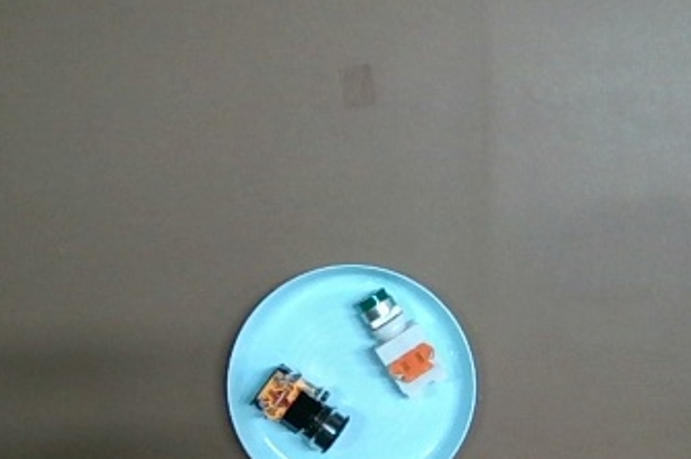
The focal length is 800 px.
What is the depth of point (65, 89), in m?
0.585
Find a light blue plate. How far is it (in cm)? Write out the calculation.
Location: (400, 439)
Edges: (228, 386), (474, 386)
Span in pixels = 474 - 228 = 246 px
Actual span ~ 18.4 cm
Depth = focal length * actual span / span in pixels = 800 * 18.4 / 246 = 59.8 cm
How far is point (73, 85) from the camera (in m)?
0.585
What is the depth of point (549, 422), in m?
0.615
